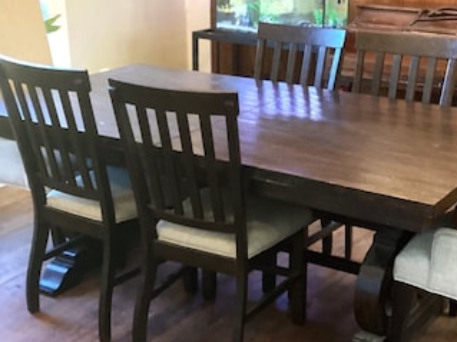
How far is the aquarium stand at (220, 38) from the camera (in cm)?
457.0
